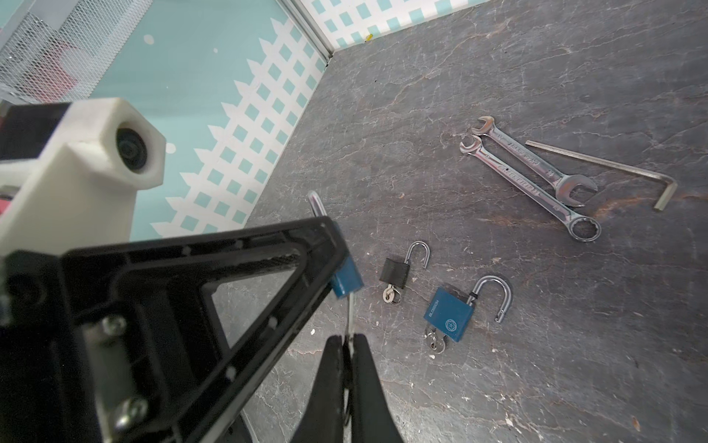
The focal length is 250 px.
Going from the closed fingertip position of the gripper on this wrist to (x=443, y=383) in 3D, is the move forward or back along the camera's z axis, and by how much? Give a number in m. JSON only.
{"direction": "forward", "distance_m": 0.144}

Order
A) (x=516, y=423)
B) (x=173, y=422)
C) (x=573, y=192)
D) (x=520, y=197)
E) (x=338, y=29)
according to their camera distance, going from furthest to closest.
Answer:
(x=338, y=29)
(x=520, y=197)
(x=573, y=192)
(x=516, y=423)
(x=173, y=422)

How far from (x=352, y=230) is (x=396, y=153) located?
0.13 meters

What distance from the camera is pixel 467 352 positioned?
0.776 feet

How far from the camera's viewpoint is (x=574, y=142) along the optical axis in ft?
0.82

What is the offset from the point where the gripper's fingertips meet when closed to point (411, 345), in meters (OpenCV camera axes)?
(0.070, 0.086, 0.175)

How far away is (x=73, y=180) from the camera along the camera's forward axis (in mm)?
97

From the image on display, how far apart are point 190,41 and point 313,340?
0.61 metres

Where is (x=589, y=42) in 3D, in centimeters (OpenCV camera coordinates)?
(27.1, -17.8, 27.7)

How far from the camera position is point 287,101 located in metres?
0.70

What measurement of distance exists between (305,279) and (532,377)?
0.761ft

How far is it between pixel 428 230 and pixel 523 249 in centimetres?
9.8

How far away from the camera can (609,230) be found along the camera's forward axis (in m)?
0.21

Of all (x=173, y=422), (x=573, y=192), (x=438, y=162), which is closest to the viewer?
(x=173, y=422)

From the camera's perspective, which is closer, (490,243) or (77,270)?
(77,270)

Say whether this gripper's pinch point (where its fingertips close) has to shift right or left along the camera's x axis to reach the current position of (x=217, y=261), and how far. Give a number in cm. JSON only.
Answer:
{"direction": "left", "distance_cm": 4.2}

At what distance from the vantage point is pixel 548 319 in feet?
0.69

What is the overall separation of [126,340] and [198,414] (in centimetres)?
3.0

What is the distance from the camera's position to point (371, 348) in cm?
29.5

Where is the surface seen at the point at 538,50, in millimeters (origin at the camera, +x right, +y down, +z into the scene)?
(241, -191, 311)

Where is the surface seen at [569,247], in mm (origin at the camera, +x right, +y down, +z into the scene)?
(197, 29, 221)

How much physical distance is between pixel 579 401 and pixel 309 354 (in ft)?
0.93

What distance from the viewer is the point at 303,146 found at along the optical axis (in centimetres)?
58.0

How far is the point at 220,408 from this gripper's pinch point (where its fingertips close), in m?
0.04

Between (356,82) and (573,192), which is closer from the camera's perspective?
(573,192)

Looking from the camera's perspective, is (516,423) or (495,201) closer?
(516,423)

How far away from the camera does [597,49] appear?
27.0 cm
